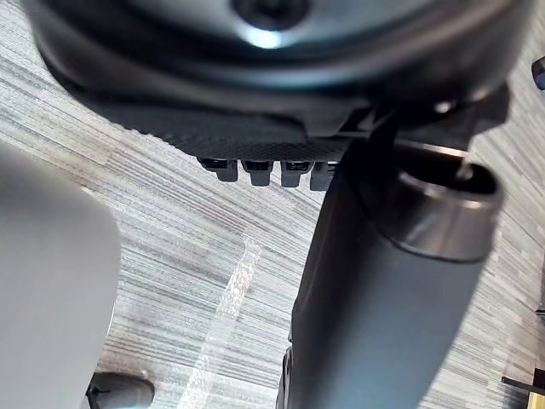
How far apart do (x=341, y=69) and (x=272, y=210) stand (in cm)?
58.0

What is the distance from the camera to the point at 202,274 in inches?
21.67

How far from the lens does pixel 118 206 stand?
49.1 cm

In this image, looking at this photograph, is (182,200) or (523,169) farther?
(523,169)

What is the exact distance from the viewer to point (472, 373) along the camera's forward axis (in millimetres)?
945

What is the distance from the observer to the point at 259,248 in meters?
0.604

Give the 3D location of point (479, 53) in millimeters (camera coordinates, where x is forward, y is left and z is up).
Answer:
(41, -32, 27)

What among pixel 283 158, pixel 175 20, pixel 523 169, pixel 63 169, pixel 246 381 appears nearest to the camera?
pixel 175 20

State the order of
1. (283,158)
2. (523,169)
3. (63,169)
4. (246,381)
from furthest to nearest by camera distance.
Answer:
(523,169) → (246,381) → (63,169) → (283,158)

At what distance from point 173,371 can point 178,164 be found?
1.417ft

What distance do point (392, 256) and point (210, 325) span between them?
0.592m

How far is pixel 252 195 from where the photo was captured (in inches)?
23.67

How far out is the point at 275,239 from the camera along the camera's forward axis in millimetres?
622

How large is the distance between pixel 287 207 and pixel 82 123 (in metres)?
0.446

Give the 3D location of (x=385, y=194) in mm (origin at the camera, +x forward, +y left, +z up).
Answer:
(42, -17, 4)

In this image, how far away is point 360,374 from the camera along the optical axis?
0.165 ft

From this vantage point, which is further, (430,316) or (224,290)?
(224,290)

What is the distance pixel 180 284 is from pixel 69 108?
391 millimetres

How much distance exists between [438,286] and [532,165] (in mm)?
1738

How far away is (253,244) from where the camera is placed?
0.599 meters

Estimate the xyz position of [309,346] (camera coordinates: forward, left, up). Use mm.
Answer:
(58, -6, -29)

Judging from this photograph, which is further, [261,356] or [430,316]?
[261,356]

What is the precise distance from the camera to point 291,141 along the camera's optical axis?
0.061 meters
